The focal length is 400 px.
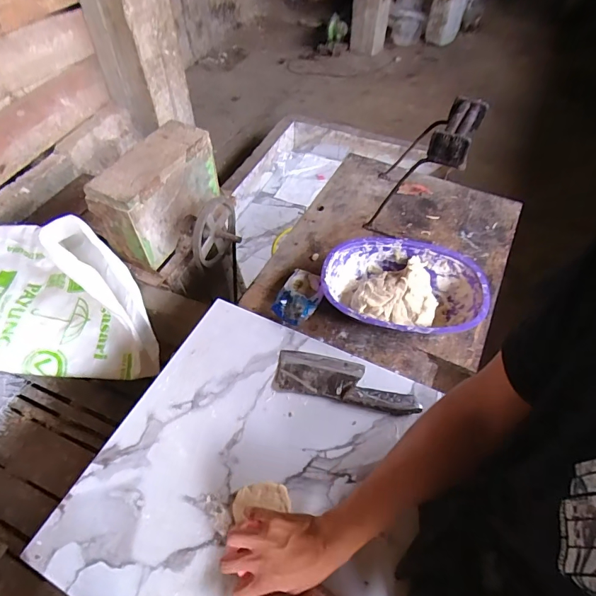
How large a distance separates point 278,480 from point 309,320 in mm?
308

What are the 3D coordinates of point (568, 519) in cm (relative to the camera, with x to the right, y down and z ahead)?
(18.0, 14.7, 26.5)

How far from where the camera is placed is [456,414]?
40.9 centimetres

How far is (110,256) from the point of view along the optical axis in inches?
39.46

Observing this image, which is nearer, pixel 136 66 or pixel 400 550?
pixel 400 550

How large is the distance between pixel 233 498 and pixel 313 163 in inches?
87.71

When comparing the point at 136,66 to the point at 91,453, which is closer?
the point at 91,453

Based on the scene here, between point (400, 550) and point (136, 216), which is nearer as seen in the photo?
point (400, 550)

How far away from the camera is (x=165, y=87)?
177.1 cm

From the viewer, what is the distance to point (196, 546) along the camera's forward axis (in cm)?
55.8

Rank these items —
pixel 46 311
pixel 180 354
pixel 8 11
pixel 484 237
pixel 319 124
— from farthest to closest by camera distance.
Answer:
pixel 319 124 > pixel 8 11 > pixel 46 311 > pixel 484 237 > pixel 180 354

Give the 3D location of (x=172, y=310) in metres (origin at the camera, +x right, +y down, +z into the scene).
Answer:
(-0.337, 0.033, 1.072)

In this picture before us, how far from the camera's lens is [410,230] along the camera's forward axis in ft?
3.130

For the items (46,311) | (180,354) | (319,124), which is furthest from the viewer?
(319,124)

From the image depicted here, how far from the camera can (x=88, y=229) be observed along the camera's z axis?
987 mm

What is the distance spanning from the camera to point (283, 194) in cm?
239.4

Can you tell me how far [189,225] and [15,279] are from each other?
0.508 metres

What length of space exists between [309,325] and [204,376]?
0.226m

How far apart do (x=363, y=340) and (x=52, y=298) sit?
87.0cm

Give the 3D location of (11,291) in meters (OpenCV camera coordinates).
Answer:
(-0.782, -0.016, 1.092)

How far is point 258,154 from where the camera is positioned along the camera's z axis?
2374mm

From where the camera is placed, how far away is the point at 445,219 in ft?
3.177

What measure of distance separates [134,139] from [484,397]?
2.004 meters
